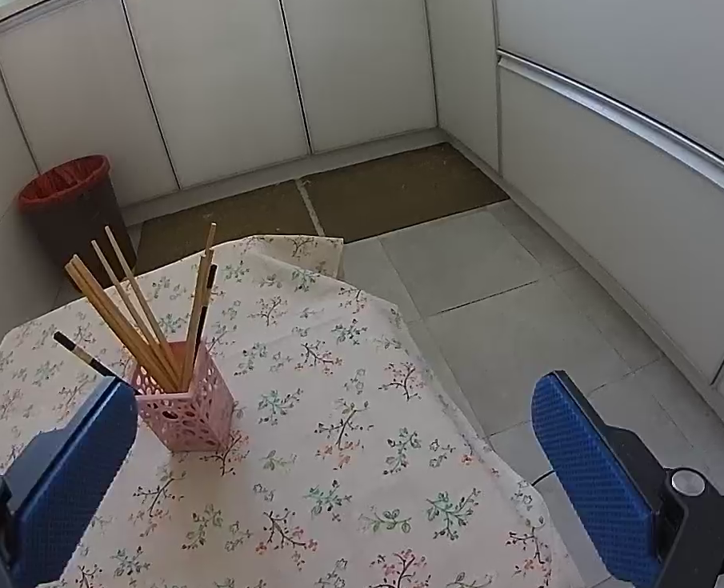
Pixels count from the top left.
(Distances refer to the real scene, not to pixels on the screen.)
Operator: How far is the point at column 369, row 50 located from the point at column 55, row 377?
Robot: The distance is about 1141 mm.
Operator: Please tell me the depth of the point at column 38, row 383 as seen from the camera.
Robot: It's roughly 577 mm from the lens.
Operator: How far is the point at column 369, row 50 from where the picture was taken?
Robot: 1263 mm or so.
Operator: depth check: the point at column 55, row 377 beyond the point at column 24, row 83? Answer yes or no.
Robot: no
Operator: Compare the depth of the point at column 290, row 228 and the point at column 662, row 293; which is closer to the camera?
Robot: The point at column 662, row 293 is closer to the camera.
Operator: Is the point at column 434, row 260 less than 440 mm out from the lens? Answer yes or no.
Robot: no
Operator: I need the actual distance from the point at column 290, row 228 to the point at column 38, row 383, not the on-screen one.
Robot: The distance is about 818 mm.
